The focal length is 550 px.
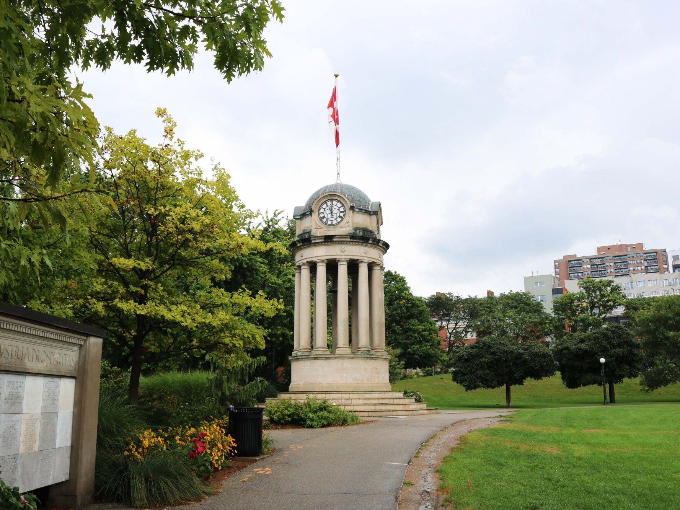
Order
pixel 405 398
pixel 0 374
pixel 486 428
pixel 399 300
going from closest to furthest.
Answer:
pixel 0 374
pixel 486 428
pixel 405 398
pixel 399 300

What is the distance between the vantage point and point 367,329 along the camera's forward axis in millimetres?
28307

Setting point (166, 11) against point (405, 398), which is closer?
point (166, 11)

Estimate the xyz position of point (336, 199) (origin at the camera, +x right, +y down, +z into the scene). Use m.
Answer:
(-0.21, -2.99, 29.53)

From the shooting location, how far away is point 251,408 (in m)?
11.5

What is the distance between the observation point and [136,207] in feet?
42.1

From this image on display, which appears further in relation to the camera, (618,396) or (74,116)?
(618,396)

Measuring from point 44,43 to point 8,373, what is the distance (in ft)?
11.5

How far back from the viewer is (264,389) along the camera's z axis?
86.0 ft

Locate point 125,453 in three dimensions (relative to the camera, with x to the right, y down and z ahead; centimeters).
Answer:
(-318, 295, 807)

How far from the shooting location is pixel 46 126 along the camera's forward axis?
3907 millimetres

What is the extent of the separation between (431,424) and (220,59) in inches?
638

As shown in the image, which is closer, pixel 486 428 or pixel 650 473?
pixel 650 473

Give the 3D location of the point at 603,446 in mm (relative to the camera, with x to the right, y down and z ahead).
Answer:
(5802, 4221, 12156)

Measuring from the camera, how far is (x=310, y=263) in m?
29.3

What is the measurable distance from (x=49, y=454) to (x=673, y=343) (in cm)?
4847

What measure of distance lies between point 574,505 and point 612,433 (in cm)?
925

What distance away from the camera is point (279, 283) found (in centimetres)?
3466

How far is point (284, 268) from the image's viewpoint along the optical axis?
3701cm

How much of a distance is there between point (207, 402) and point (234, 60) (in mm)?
9091

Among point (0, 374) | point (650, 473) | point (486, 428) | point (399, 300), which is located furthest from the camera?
point (399, 300)

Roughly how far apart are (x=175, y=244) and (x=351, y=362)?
629 inches

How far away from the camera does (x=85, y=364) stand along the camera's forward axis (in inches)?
291
